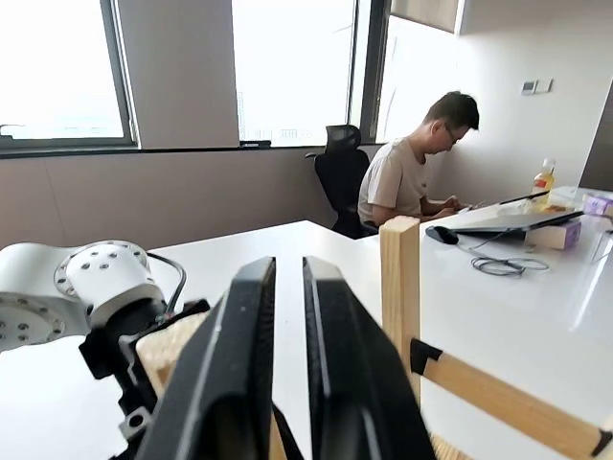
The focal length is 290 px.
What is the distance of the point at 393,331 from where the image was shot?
171mm

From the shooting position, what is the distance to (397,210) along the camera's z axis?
1.309 meters

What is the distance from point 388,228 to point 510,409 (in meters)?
0.125

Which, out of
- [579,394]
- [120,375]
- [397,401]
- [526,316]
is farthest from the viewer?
[526,316]

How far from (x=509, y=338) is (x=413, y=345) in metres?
0.313

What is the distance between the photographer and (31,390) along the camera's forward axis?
1.108 feet

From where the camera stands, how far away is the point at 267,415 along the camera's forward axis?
0.063 m

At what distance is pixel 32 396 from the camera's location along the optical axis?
1.085 ft

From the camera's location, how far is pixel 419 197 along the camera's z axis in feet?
4.246

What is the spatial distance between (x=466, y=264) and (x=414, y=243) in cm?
52.8

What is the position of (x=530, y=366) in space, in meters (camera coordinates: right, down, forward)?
(0.279, 0.144, 0.350)

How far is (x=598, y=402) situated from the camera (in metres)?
0.299

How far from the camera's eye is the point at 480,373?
0.577ft

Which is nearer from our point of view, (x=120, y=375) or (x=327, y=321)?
(x=327, y=321)

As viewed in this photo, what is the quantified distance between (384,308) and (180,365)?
5.21 inches

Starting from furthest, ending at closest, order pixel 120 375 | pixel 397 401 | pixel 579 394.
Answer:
pixel 579 394 → pixel 120 375 → pixel 397 401

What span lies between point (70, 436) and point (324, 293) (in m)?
0.367

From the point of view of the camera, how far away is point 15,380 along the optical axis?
351 mm

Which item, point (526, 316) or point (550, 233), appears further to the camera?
point (550, 233)

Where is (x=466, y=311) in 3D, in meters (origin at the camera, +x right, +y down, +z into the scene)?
(0.262, 0.101, 0.455)

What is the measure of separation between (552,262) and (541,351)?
0.338 metres

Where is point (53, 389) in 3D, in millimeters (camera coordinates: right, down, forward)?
(-290, 168, 340)

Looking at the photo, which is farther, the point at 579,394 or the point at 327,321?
the point at 579,394
